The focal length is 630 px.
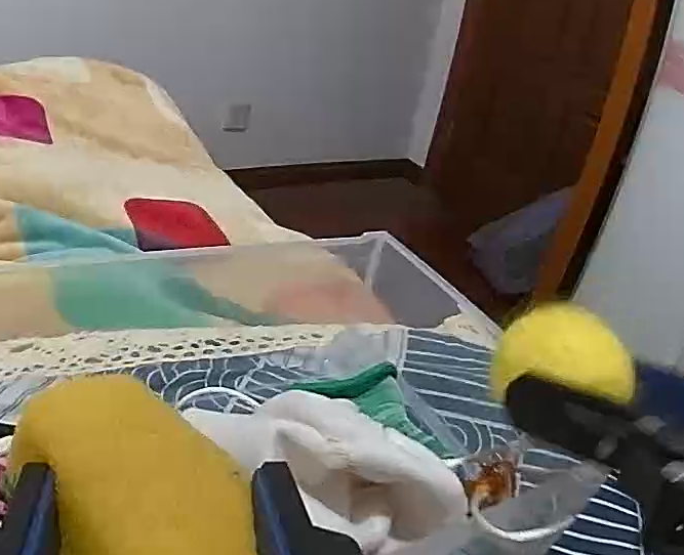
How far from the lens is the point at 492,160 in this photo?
7.293ft

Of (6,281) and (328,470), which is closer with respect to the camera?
(328,470)

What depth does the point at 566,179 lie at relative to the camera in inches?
78.85

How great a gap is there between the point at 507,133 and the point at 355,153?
56.7 centimetres

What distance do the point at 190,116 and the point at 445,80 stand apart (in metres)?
1.049

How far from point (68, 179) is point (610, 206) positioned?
1.143 m

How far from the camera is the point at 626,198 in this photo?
4.172ft

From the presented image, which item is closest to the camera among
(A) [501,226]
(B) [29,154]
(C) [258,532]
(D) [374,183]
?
(C) [258,532]

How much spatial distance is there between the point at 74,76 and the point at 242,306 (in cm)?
60.0

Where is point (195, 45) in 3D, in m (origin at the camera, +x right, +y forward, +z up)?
(-0.376, 1.641, 0.651)

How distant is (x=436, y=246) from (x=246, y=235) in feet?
5.003

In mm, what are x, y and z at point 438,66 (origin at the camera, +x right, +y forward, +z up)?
(400, 2307, 795)

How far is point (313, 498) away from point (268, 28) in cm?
179.7

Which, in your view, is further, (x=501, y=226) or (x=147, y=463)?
(x=501, y=226)

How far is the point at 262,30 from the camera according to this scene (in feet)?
5.763

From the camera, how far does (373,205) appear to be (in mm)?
2200

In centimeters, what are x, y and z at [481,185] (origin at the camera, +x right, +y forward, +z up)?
(52.5, 228.1, 33.5)

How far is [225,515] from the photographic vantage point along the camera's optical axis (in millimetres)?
111

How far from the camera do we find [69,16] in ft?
4.432

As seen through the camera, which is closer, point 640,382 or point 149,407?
point 149,407

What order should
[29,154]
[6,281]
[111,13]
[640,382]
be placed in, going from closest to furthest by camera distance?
[640,382]
[6,281]
[29,154]
[111,13]

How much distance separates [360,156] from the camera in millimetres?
2339

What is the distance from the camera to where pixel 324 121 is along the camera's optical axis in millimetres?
2125
